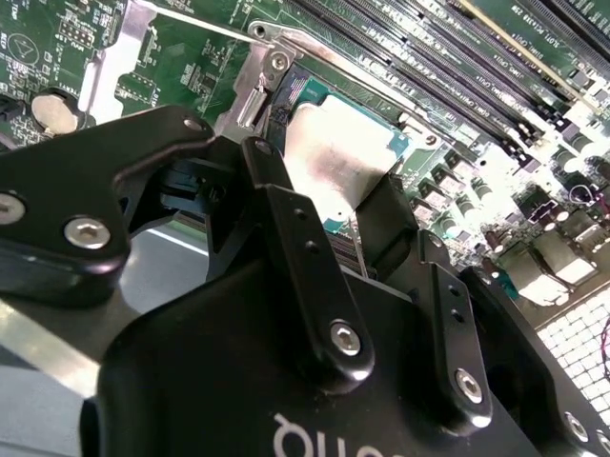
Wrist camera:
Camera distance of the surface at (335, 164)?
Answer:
15.3 centimetres
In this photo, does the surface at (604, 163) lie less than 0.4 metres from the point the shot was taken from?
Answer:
yes
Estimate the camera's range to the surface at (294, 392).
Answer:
6.3 centimetres
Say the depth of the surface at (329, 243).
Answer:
9.0 centimetres
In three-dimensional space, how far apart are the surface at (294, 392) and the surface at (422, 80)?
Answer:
15.2 centimetres
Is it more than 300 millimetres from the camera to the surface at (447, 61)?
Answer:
no
